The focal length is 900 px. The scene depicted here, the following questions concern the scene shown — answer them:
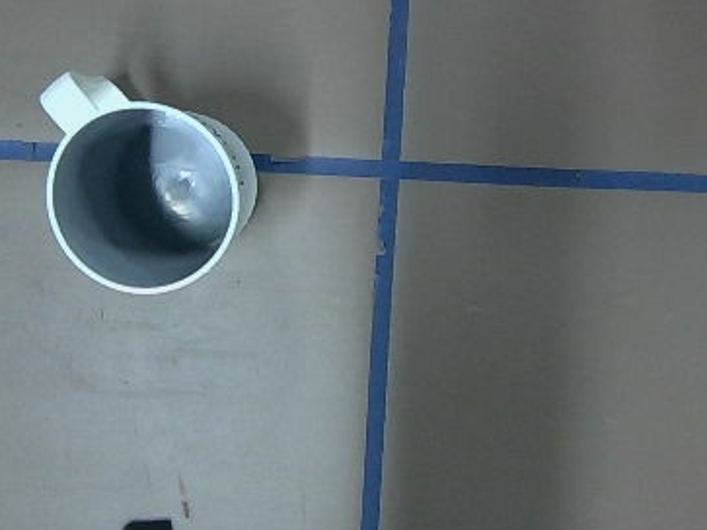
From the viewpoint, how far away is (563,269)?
49.4 centimetres

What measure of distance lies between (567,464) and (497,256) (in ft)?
0.409

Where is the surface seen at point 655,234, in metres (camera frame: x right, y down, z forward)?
(0.165, -0.017, 0.490)

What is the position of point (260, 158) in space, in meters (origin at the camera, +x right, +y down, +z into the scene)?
(-0.051, -0.058, 0.487)

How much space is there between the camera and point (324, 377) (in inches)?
19.85

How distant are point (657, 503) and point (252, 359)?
24.2 centimetres

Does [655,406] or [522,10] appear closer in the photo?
[522,10]

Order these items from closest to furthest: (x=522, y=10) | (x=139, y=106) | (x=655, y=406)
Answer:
(x=139, y=106)
(x=522, y=10)
(x=655, y=406)

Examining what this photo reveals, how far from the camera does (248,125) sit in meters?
0.485

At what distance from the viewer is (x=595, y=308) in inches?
19.56

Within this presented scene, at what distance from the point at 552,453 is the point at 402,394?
9.0 cm

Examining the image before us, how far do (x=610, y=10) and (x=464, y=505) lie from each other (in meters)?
0.284

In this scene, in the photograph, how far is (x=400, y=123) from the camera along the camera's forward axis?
1.585 feet

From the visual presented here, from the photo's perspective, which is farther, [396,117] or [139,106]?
[396,117]

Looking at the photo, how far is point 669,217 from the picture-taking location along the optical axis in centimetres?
48.9

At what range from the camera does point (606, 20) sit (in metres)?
0.473

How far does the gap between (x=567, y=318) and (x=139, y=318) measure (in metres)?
0.236

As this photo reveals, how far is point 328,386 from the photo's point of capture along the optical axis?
0.505 metres

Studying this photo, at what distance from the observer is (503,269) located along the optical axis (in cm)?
49.4

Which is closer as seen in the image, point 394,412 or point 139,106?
point 139,106

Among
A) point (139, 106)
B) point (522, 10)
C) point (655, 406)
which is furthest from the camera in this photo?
point (655, 406)

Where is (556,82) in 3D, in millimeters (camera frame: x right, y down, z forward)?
(109, -98, 479)

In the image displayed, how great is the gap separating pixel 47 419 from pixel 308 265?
16.8 cm
